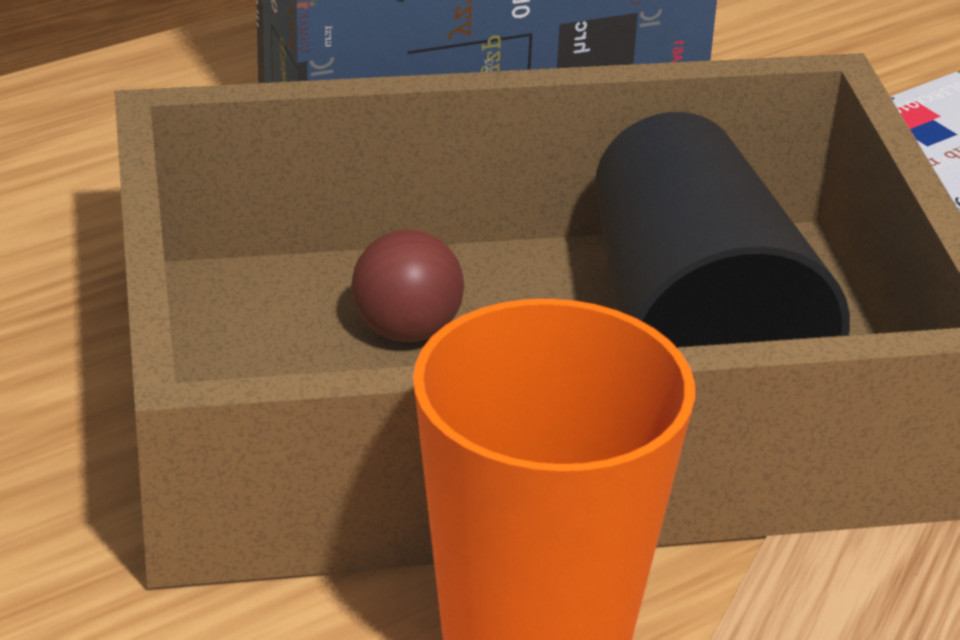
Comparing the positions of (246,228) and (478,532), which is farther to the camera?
(246,228)

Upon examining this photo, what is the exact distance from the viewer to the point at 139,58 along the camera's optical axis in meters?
1.04

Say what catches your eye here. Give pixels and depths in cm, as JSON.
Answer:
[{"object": "ball", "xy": [407, 285], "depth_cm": 83.5}]

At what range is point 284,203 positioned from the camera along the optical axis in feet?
2.93

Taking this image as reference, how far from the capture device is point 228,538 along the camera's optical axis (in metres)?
0.74

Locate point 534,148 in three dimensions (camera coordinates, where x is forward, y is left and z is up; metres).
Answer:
(0.898, -0.022, 0.068)

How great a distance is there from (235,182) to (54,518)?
0.17 m

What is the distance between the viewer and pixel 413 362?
0.85 metres

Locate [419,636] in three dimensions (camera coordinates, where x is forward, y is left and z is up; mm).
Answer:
(740, 20, -104)

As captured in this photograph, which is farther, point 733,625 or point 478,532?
point 733,625

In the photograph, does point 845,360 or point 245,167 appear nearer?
point 845,360

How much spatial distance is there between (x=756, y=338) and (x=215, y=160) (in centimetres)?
22.0

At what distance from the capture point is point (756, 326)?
2.799ft

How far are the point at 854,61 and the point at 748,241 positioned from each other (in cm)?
15.8

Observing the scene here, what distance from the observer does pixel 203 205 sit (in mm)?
888

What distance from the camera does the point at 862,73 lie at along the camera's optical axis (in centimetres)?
89.8

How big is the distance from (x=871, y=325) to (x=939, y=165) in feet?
0.44

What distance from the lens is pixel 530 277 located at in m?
0.90
